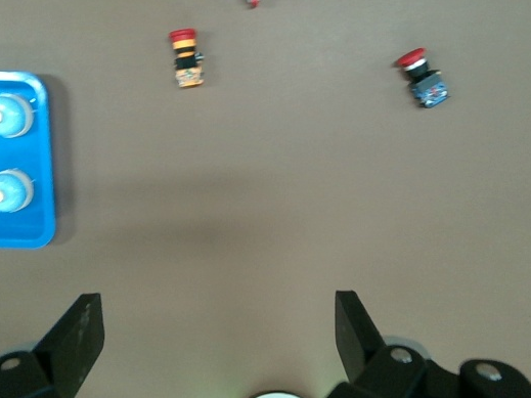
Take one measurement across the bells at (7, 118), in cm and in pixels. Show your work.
True span ~ 6.2 cm
Opposite edges: (7, 94), (7, 137)
Span in pixels = 137 - 94 = 43 px
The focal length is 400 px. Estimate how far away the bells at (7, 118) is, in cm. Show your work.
Depth = focal length * true span / span in pixels = 400 * 6.2 / 43 = 57.7 cm
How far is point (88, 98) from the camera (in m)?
0.590
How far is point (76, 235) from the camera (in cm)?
62.2
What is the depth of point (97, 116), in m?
0.593
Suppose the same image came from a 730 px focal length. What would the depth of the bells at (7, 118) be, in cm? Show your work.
Depth = focal length * true span / span in pixels = 730 * 6.2 / 43 = 105.3 cm
